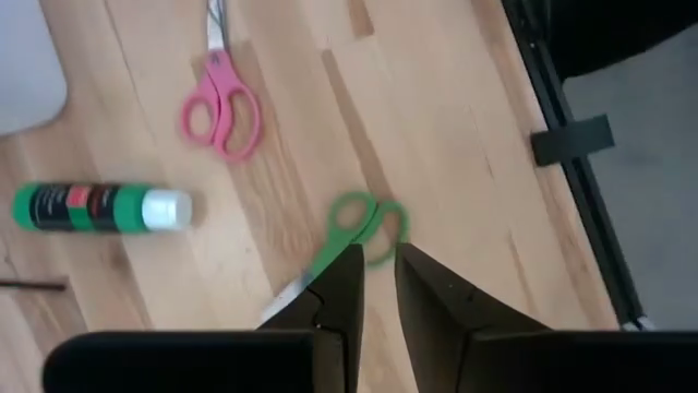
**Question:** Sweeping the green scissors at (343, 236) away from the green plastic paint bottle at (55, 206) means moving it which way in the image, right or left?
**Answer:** right

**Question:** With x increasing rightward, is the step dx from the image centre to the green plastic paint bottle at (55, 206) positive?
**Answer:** no

